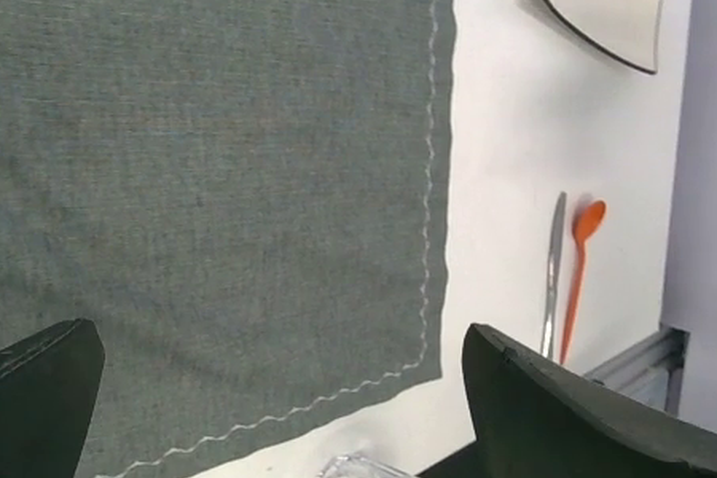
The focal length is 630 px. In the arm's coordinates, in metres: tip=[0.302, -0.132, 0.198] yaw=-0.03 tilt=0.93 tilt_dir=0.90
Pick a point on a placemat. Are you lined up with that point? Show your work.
Placemat: at (141, 105)
Going straight down, the gripper lands at: (45, 235)
Gap right in the picture ~ 0.051 m
Gap up in the picture ~ 0.063 m
Picture right, in the arm's axes = (cos(yaw), sin(yaw)) = (cos(-0.03), sin(-0.03)) = (1.000, -0.030)
Picture up, in the arm's axes = (-sin(yaw), cos(yaw)) = (0.030, 1.000)
Move = gap right * picture right + gap up * picture up = 0.051 * (1.000, -0.030) + 0.063 * (0.030, 1.000) = (0.053, 0.061) m
Goal = tip + move = (0.302, -0.132) + (0.053, 0.061) = (0.355, -0.071) m
Distance to move = sqrt(0.053**2 + 0.061**2) = 0.081 m
Lined up (within 0.02 m)? 0.081 >= 0.02, so no
